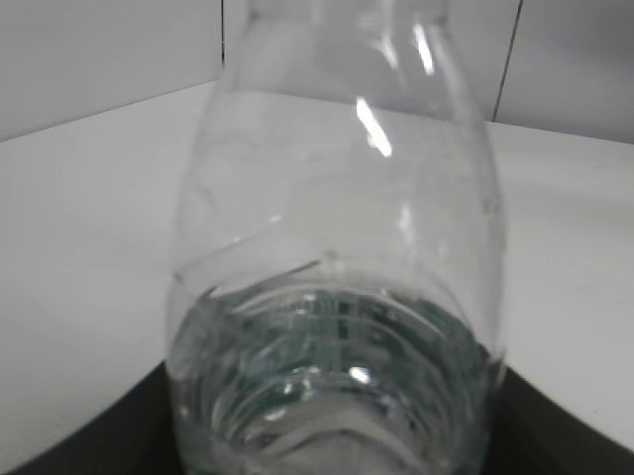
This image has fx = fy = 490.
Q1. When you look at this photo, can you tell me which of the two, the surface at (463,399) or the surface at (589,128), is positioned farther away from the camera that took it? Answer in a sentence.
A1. The surface at (589,128) is the more distant one.

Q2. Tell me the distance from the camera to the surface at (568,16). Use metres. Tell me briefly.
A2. Estimated at 0.594 metres.

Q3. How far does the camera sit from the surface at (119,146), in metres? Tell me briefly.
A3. Roughly 0.440 metres from the viewpoint.

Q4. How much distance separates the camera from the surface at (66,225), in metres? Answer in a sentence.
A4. It's 0.310 metres away.

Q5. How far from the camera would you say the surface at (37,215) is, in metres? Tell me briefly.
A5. Estimated at 0.317 metres.

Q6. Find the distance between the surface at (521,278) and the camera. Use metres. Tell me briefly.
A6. 0.311 metres.

